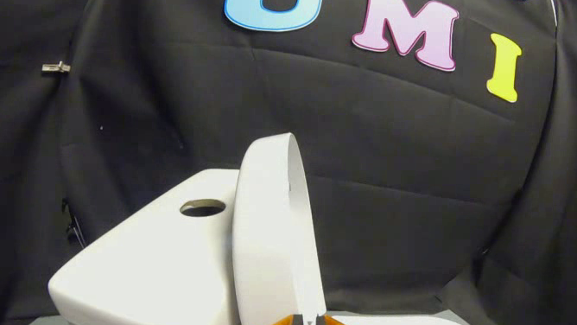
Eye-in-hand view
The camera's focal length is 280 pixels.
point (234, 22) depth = 74.9cm.
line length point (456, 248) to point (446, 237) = 11.1cm.
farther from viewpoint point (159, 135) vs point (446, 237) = Point (446, 237).
